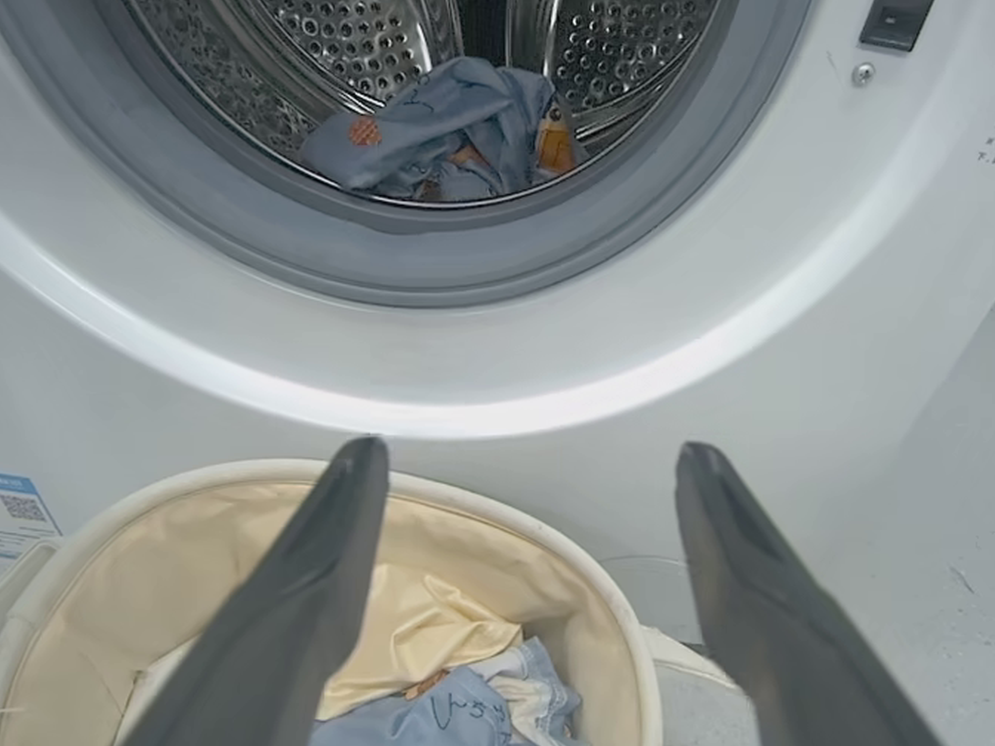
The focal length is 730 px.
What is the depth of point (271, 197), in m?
0.373
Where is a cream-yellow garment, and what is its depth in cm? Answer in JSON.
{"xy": [431, 631], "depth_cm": 40.5}
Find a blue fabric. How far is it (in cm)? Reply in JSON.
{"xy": [477, 105], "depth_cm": 40.4}
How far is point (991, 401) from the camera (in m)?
0.890
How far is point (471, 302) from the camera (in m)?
0.370
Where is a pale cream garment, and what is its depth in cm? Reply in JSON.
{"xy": [175, 560], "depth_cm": 39.4}
